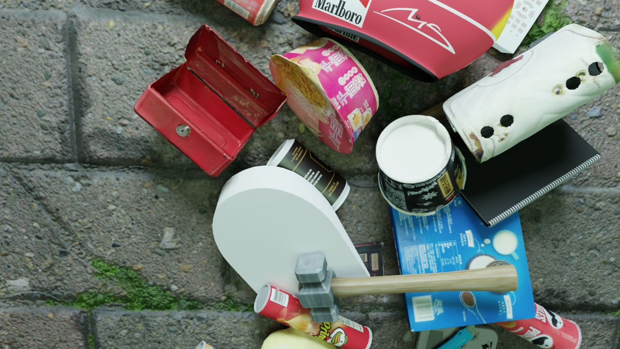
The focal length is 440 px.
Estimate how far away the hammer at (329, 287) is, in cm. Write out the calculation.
Edges: (299, 286), (517, 286)
Real span parallel to the image plane ≈ 33.2 cm
Span in pixels = 517 − 299 = 218 px
Depth = focal length × real span ÷ span in pixels = 440 × 33.2 ÷ 218 = 67.0 cm
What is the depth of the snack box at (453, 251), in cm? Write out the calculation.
Edges: (458, 196), (479, 323)
Real span parallel to the image plane ≈ 21.2 cm
Span in pixels = √((479 − 458)² + (323 − 196)²) = 129 px
Depth = focal length × real span ÷ span in pixels = 440 × 21.2 ÷ 129 = 72.3 cm
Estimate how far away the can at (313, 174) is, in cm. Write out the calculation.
Edges: (276, 149), (346, 196)
Real span parallel to the image plane ≈ 13.7 cm
Span in pixels = √((346 − 276)² + (196 − 149)²) = 84 px
Depth = focal length × real span ÷ span in pixels = 440 × 13.7 ÷ 84 = 71.8 cm
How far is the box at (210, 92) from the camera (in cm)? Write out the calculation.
Edges: (148, 85), (234, 160)
Real span parallel to the image plane ≈ 16.8 cm
Span in pixels = √((234 − 148)² + (160 − 85)²) = 114 px
Depth = focal length × real span ÷ span in pixels = 440 × 16.8 ÷ 114 = 64.8 cm
